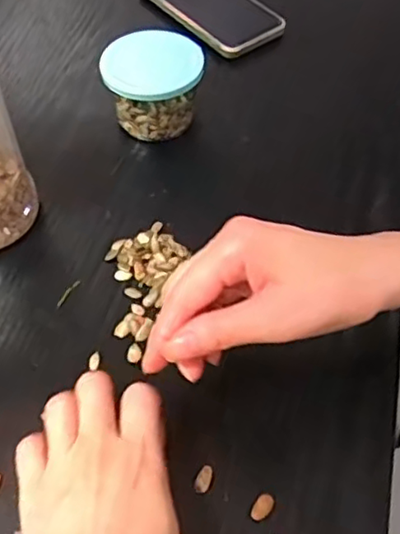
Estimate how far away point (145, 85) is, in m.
0.488
